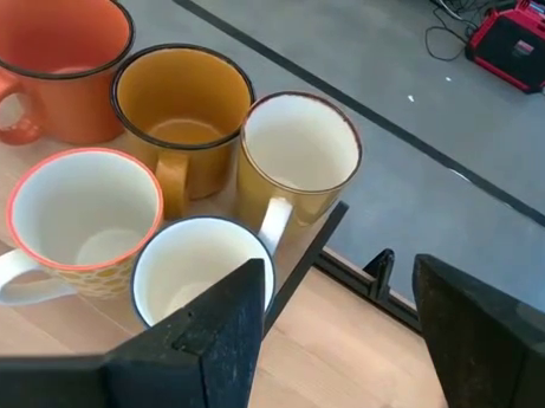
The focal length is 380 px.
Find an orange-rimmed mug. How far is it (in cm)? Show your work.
Position in the image: (84, 206)
Opposite edges: (51, 298), (109, 149)
Size in pixels = √((109 - 51)² + (298 - 149)²) = 160 px
Real size ≈ 11.2 cm
Distance from the camera = focal length · real size / size in pixels = 380 · 11.2 / 160 = 26.6 cm
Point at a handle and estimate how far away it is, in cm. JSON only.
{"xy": [13, 264], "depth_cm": 21.9}
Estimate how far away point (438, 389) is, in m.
0.491
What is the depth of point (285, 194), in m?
0.268
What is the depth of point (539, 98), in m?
2.360
